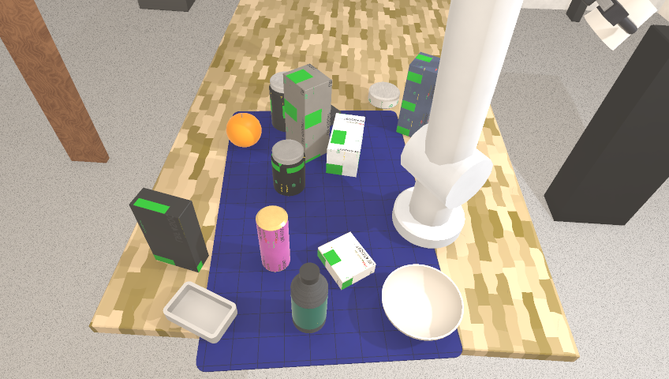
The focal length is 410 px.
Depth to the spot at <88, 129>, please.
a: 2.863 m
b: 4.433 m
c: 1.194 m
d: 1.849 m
d
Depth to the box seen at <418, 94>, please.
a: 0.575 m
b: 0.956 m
b
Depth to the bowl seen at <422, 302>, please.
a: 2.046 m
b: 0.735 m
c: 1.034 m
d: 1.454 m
b
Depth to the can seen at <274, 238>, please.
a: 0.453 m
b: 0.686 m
b
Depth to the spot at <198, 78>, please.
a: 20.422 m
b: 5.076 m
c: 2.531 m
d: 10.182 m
c
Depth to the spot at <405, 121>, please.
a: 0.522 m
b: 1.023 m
b
